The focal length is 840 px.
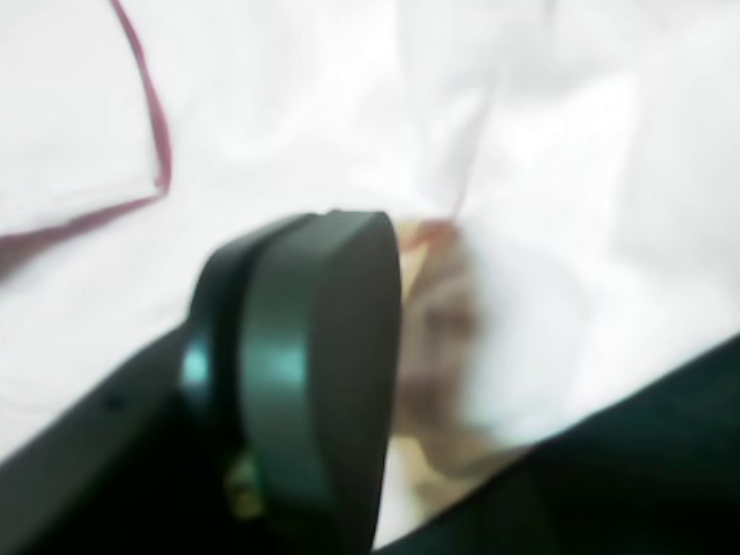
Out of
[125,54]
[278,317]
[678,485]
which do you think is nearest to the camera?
[278,317]

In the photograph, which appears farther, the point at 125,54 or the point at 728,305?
the point at 125,54

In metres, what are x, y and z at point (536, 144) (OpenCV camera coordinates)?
(0.023, -0.019, 0.116)

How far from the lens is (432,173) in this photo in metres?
0.130

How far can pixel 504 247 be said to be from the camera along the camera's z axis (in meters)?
0.114

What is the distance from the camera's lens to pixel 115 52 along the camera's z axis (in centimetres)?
17.0

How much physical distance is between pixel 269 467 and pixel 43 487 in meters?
0.019

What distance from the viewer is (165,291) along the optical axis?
173mm

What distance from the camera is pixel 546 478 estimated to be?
0.126 meters

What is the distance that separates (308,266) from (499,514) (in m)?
0.070

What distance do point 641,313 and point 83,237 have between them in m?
0.125

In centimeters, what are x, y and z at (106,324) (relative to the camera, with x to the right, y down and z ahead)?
(-5.1, 1.0, 18.7)

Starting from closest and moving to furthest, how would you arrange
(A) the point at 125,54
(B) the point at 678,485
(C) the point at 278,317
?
(C) the point at 278,317
(B) the point at 678,485
(A) the point at 125,54

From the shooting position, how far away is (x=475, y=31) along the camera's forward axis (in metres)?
0.122

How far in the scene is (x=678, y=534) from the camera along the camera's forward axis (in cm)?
11.7

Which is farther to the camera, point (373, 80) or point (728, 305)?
point (373, 80)

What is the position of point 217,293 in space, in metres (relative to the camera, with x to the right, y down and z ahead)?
(-0.014, 0.002, 0.087)

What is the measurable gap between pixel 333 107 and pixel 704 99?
68 millimetres

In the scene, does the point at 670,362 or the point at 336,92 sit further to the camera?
the point at 336,92

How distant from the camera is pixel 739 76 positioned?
0.284 feet

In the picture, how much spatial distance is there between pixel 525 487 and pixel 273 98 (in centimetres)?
7.7

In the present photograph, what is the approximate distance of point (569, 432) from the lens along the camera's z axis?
0.386 ft
